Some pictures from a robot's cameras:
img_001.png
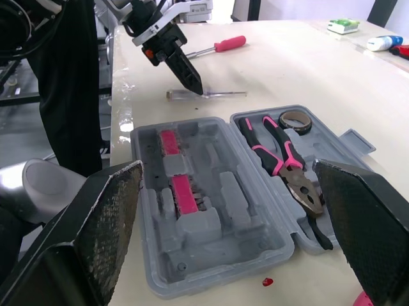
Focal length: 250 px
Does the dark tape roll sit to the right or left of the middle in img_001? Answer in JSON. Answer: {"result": "right"}
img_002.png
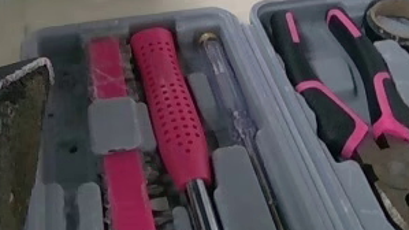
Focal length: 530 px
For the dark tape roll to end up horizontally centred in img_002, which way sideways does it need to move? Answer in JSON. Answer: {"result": "left"}
